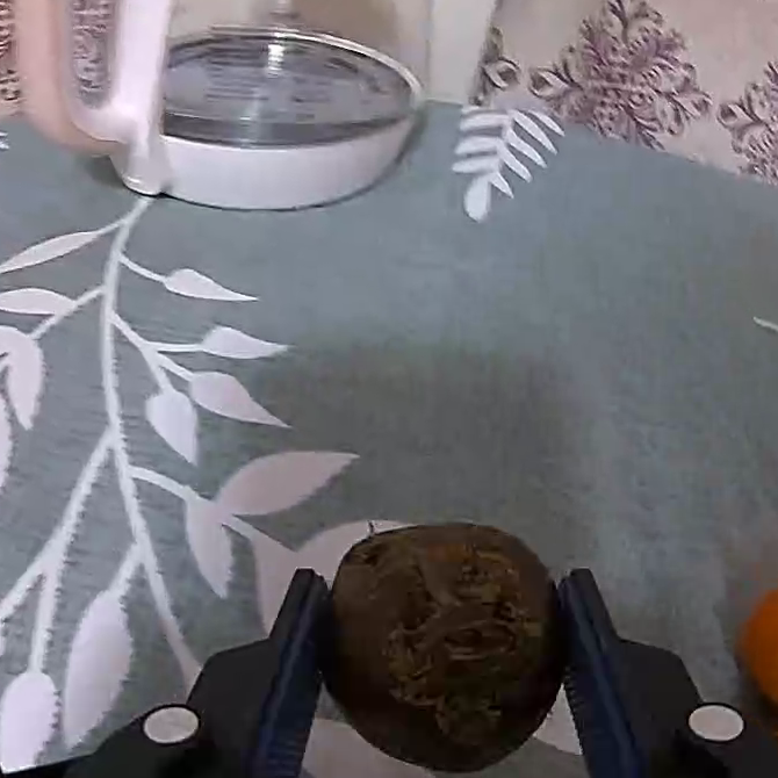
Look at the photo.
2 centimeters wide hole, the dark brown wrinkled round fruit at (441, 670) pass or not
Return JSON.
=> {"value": false}
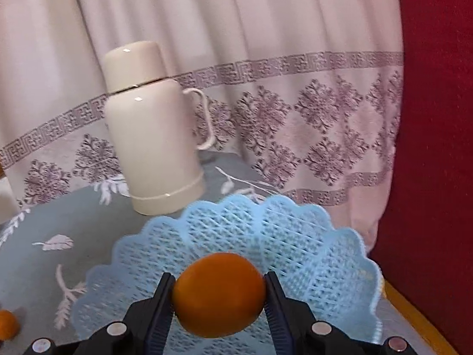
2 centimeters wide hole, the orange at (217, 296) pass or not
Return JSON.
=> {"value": false}
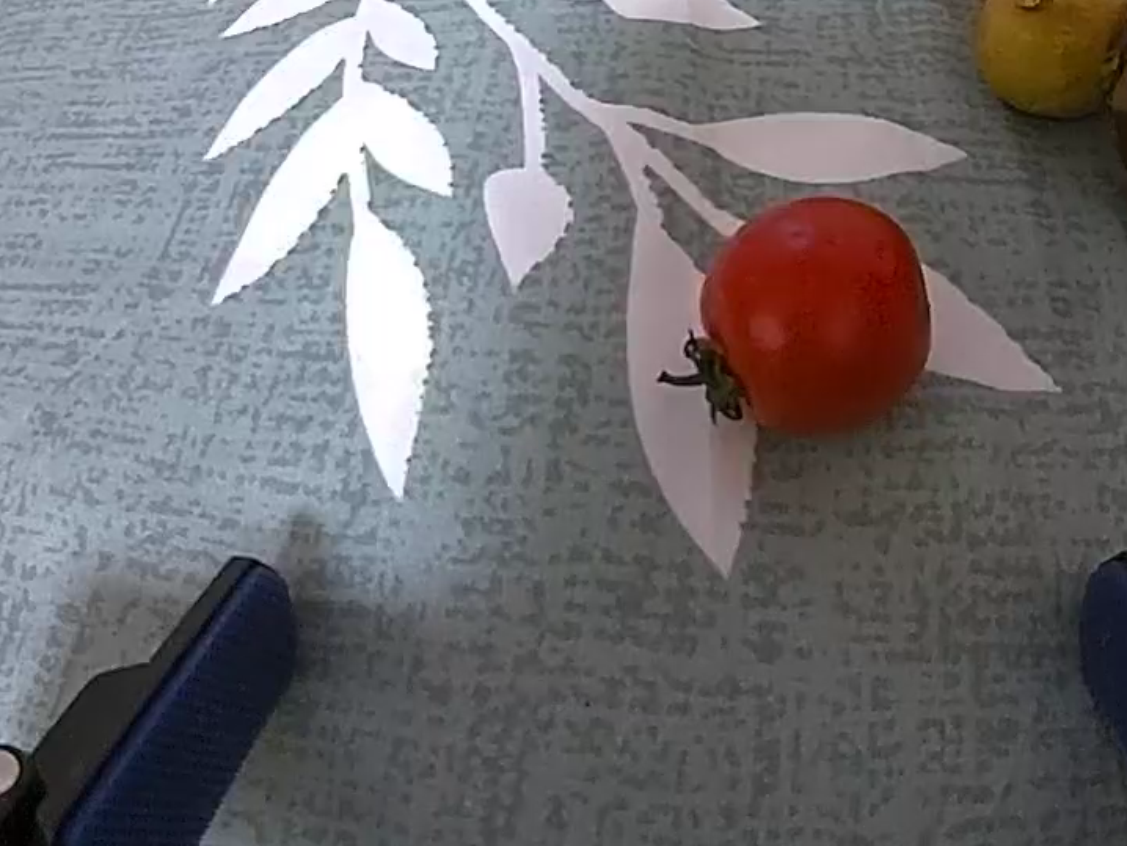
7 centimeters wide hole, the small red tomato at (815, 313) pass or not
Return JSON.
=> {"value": true}
